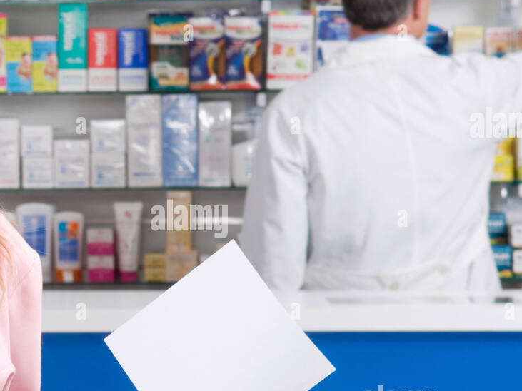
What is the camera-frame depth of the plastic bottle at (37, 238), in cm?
346.1
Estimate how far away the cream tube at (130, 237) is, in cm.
345.5
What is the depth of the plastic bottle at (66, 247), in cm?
346.9
